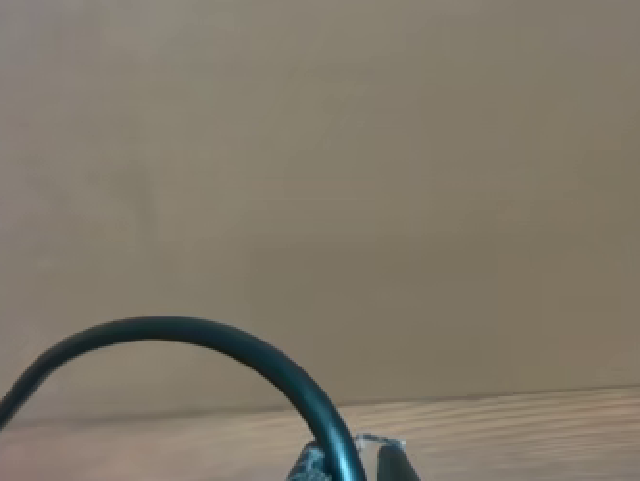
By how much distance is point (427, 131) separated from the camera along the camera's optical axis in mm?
469

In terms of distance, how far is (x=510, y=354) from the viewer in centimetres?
64.0

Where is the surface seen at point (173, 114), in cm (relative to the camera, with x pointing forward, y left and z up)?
(45.9, 10.4, 9.0)

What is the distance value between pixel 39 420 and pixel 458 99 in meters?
0.548

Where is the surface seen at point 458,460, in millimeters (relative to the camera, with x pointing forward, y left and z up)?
(622, -142, -224)

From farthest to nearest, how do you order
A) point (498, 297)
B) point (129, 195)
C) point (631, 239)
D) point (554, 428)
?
point (554, 428)
point (498, 297)
point (631, 239)
point (129, 195)

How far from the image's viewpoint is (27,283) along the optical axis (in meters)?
0.561

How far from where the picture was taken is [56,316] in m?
0.587

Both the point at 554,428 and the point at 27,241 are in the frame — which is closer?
the point at 27,241

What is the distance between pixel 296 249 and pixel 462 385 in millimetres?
265

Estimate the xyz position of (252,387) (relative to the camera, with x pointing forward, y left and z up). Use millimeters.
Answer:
(661, 69, -155)

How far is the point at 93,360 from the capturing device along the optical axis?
626 mm

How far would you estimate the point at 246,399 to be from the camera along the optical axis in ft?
2.208

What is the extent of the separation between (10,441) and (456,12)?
24.14 inches

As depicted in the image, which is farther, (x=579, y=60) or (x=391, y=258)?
(x=391, y=258)

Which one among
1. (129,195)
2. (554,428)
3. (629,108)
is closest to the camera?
(629,108)

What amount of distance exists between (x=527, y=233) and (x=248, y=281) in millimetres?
251

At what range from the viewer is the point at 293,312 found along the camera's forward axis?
0.591 metres

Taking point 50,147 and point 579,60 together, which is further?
point 50,147

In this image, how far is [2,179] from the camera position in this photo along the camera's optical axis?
1.614 feet

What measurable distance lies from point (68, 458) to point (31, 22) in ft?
1.451

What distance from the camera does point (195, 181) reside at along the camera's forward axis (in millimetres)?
496

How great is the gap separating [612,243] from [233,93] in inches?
13.98
